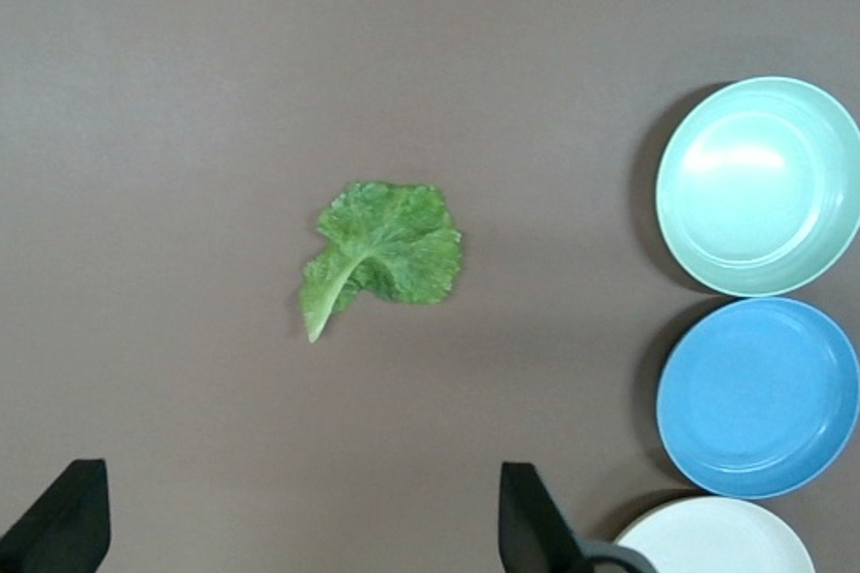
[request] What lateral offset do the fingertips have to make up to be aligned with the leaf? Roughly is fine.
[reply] Right by 55 mm
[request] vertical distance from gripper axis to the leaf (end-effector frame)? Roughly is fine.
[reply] Up by 31 mm
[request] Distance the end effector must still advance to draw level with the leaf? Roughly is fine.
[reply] 439 mm
